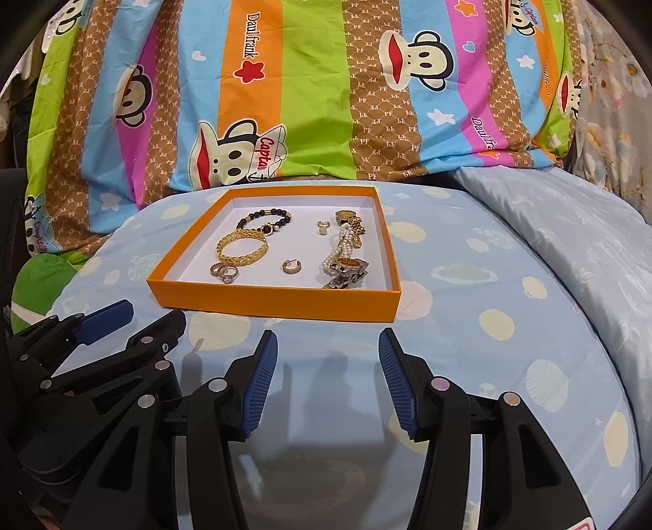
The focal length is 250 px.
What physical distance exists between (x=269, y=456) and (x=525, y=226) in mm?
383

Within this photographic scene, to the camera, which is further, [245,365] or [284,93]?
[284,93]

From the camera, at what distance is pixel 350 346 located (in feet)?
0.56

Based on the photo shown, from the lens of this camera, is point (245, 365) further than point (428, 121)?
No

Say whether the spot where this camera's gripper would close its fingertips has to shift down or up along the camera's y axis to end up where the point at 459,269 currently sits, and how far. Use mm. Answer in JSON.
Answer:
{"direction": "up", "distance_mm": 42}

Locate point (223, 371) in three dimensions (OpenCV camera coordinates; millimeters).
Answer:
(-72, 67, 154)

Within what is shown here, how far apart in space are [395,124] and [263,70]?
317 mm

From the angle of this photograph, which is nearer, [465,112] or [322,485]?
[322,485]

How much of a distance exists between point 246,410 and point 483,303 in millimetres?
209

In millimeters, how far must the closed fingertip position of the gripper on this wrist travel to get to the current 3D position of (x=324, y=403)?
42

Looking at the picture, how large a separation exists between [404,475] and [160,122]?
2.521 feet

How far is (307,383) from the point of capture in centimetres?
14.8

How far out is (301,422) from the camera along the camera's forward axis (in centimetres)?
12.8

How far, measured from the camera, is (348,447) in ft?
0.38

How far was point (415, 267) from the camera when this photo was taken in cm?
23.7

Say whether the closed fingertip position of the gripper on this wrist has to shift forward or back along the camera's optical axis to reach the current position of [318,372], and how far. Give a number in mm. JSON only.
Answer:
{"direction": "forward", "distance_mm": 25}

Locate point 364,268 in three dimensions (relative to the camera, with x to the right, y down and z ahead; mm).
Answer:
(32, -5, 216)

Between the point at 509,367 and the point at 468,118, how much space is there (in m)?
0.57

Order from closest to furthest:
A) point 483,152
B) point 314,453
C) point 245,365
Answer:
point 245,365
point 314,453
point 483,152

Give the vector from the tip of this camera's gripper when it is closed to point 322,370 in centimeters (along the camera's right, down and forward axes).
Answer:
(-0.4, 2.6, 2.7)

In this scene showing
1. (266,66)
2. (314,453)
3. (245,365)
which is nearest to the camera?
(245,365)

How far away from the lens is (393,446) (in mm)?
113

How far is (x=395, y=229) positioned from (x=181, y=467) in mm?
310

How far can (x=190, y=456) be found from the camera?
0.145 ft

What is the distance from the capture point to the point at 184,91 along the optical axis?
0.39 metres

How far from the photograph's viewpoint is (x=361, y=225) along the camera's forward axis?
0.30 m

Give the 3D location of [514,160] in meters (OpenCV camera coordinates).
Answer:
(0.460, -0.280, 0.448)
